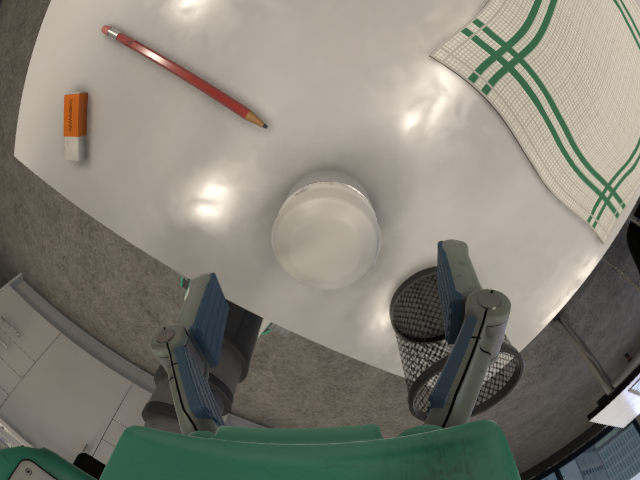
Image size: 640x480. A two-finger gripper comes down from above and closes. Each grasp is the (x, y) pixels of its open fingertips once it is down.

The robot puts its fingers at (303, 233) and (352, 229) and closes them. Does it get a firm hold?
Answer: No

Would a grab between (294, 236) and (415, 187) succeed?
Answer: No

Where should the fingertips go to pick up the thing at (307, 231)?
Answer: [[261, 220], [392, 229]]

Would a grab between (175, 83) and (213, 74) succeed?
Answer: No

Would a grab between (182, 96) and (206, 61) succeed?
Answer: Yes

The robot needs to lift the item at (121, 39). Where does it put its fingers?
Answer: [[161, 88], [183, 43]]

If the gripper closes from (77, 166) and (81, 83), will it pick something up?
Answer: Yes

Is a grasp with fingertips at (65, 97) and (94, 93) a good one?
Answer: Yes

